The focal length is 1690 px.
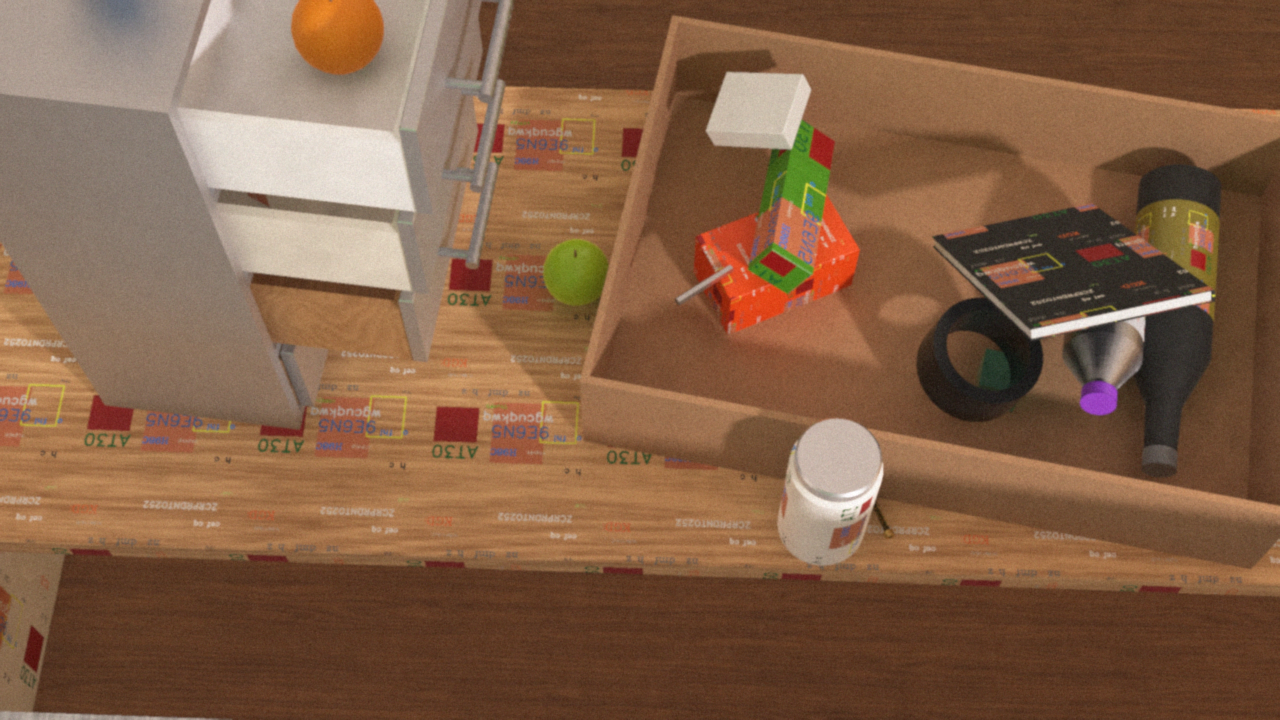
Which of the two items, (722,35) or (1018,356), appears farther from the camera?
(722,35)

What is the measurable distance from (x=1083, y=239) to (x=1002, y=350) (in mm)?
123

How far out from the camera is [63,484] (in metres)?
1.51

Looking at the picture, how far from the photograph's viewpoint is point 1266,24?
9.543 feet

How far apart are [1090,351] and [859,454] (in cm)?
24.1

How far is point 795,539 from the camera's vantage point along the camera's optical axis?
56.97 inches

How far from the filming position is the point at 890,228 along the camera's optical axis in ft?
5.37

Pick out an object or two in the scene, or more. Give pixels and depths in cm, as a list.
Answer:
- box [792, 210]: 151.2 cm
- jar [829, 491]: 134.5 cm

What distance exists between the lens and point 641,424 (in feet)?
4.84

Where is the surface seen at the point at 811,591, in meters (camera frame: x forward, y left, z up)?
(2.433, -0.248, -0.334)

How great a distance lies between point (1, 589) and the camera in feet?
7.30

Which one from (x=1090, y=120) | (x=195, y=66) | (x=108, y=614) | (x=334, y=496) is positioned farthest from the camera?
(x=108, y=614)

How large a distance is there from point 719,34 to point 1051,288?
1.383 feet

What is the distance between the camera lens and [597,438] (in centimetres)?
152.2

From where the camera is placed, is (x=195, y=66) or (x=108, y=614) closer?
(x=195, y=66)

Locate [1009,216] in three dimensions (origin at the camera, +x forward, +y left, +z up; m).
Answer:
(1.642, -0.360, 0.140)

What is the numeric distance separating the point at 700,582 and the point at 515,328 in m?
0.94

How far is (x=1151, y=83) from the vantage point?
9.352ft
